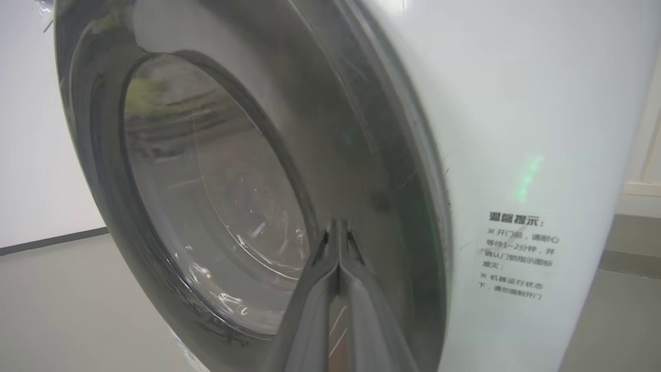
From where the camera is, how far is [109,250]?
40.51 inches

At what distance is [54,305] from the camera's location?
2.536 feet

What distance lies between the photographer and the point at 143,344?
2.057 ft

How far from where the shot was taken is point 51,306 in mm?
766

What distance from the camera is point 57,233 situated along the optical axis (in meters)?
1.068

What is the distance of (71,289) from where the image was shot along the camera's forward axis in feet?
2.756

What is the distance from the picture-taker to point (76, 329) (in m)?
0.679

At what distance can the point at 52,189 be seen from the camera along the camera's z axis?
102.4 centimetres

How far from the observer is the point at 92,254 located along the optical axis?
3.287 feet
